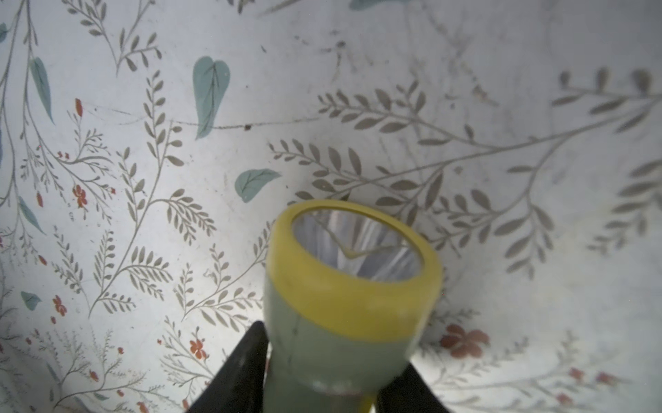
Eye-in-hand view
The offset in depth of the spot at 258,108 relative to the spot at 474,23 is 2.6 cm.
The depth at the spot at 353,176 is 8.1 cm.
Seen from the camera, the spot at 369,230 lies at a depth of 8.0 cm.
Seen from the camera, the spot at 136,339 lies further off than the spot at 277,54 by about 7.2 cm.
Relative to the camera, the spot at 229,61 sits at a depth of 8.7 cm.
